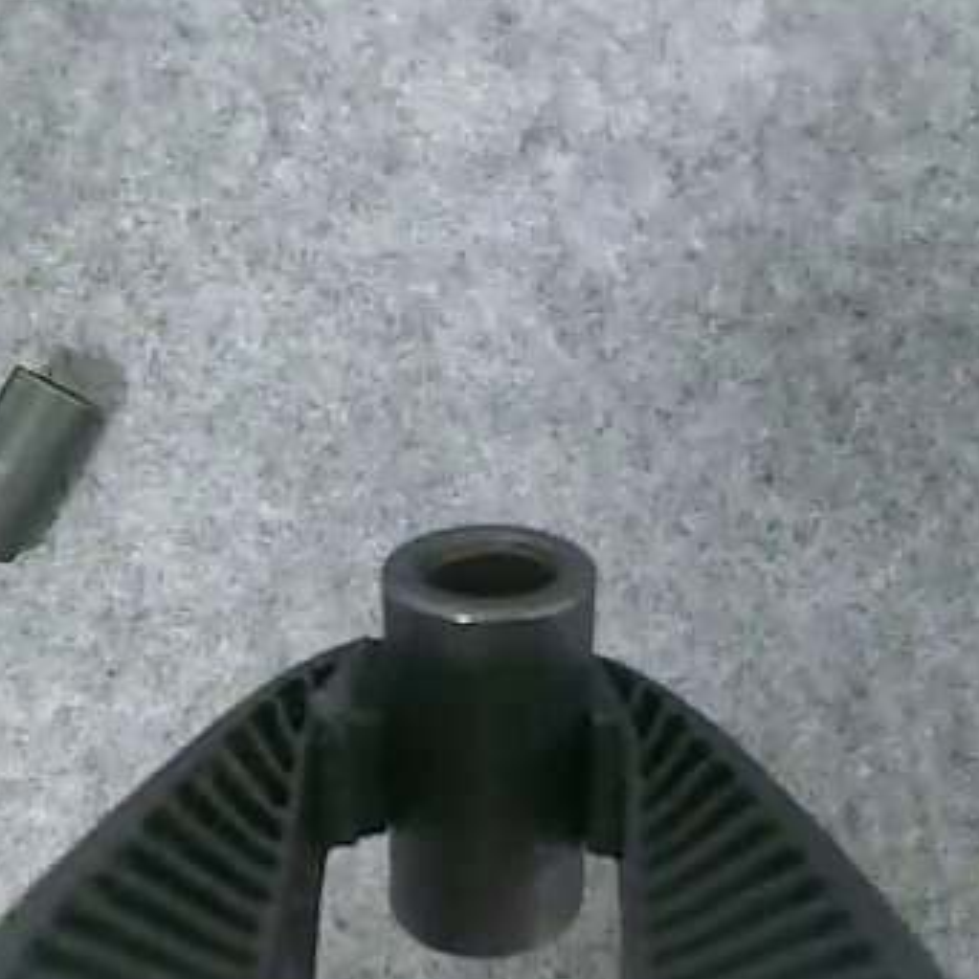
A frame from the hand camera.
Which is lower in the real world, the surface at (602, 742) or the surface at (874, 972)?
the surface at (602, 742)

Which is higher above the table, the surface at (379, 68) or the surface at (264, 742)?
the surface at (264, 742)

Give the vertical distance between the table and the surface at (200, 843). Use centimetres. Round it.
15 cm

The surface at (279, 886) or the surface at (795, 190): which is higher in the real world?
the surface at (279, 886)

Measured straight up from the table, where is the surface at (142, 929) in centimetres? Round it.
16 cm

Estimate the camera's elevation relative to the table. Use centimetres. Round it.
25 cm

